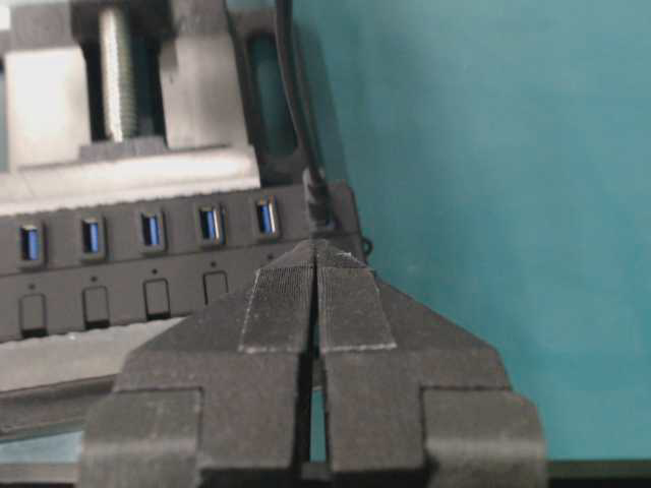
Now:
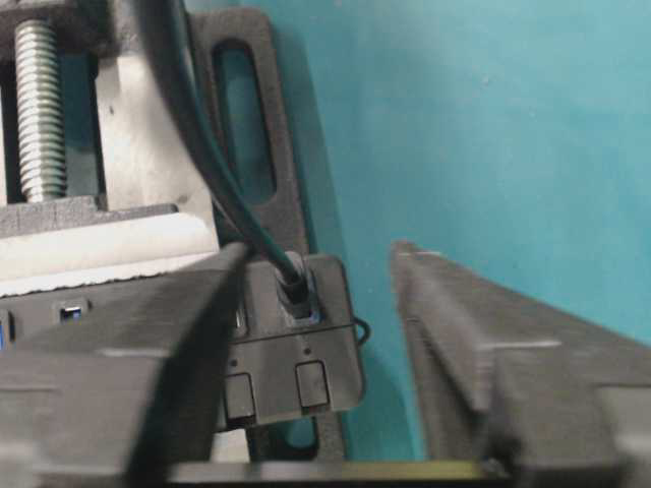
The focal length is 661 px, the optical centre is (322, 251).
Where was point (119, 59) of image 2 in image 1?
[177, 41]
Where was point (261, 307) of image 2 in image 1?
[291, 218]
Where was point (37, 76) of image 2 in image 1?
[118, 51]
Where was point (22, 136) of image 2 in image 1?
[107, 95]
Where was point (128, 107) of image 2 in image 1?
[184, 76]
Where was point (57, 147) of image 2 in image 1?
[133, 103]
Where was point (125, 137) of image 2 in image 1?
[182, 100]
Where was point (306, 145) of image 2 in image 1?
[321, 115]
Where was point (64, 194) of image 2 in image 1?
[138, 137]
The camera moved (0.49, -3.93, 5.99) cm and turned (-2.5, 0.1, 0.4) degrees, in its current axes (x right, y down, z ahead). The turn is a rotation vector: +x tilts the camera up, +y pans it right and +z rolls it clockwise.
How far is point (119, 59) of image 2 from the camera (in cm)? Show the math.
Match in image 1: (177, 41)
Lens distortion: small
Corrected for the turn = (177, 41) rotated by (2.5, -0.1, -0.4) degrees = (172, 10)
Disparity in x = 172 − 119 = 53 px
Pixels from centre = 172 − 322 = -150 px
Depth = (focal length × move right − pixels from centre × move ahead) / disparity = (661 × 0.49 − (-150) × 5.99) / 53 = (323.89 − (-898.5)) / 53 = 1222.39 / 53 = 23.1 cm
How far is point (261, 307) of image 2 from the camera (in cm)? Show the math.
Match in image 1: (291, 218)
Lens distortion: small
Corrected for the turn = (291, 218) rotated by (2.5, -0.1, -0.4) degrees = (289, 189)
Disparity in y = 189 − 307 = -118 px
Pixels from centre = 189 − 251 = -62 px
Depth = (focal length × move down − pixels from centre × move ahead) / disparity = (661 × (-3.93) − (-62) × 5.99) / (-118) = (-2597.73 − (-371.38)) / (-118) = -2226.35 / (-118) = 18.9 cm
